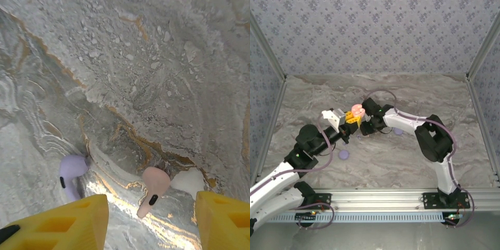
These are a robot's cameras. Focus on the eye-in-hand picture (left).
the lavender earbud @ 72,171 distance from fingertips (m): 0.06
